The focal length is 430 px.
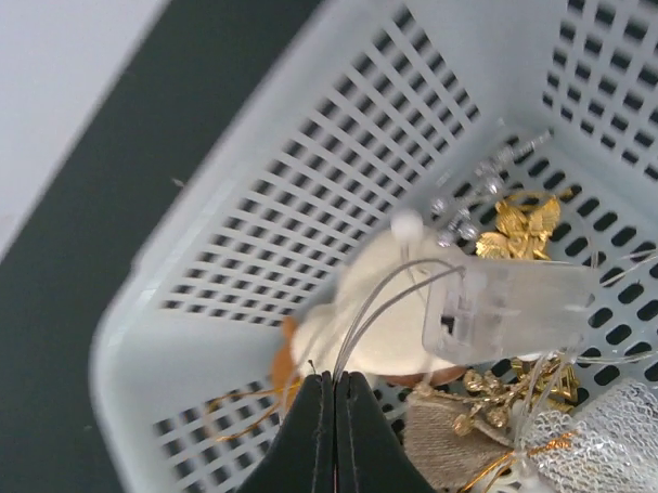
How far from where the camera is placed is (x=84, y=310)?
1.231 feet

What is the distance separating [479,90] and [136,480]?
0.23m

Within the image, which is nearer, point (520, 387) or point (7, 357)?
point (520, 387)

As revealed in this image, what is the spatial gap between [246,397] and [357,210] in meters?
0.12

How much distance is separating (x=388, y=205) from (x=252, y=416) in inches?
5.16

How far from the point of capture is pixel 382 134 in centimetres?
18.8

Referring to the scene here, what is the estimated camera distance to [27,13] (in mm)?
307

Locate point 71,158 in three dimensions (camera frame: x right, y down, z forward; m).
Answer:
(-0.251, -0.085, 0.404)

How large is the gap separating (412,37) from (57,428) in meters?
0.43

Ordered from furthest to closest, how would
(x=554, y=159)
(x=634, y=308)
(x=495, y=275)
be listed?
(x=554, y=159)
(x=634, y=308)
(x=495, y=275)

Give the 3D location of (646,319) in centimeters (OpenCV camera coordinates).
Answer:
(13.4, 3.1, 18.0)

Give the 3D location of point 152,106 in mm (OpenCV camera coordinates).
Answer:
(-149, -118, 353)

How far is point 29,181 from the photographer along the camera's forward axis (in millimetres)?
408

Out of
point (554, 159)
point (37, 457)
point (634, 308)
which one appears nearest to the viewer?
point (634, 308)

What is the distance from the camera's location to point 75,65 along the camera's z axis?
35.4 cm

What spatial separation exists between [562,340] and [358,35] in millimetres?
145

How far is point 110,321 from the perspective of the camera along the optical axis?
193 millimetres

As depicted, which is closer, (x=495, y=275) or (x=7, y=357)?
(x=495, y=275)

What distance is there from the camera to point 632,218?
185 mm

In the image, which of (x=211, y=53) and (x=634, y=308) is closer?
(x=634, y=308)

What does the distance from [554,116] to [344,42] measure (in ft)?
0.35

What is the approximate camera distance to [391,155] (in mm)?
199

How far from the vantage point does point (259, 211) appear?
0.19 meters
